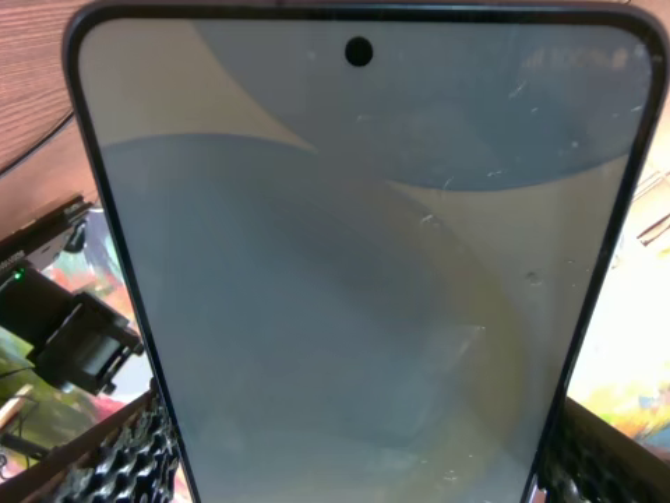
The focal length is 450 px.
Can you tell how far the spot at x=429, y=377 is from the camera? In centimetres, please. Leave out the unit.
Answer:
8.1
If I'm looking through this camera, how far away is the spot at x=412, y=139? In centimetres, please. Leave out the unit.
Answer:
6.2
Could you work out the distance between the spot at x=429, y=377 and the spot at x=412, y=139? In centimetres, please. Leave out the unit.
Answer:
4.3
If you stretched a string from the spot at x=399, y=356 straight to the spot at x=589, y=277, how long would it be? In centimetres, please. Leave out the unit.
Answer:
3.4
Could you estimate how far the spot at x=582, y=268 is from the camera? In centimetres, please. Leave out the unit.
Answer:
6.8
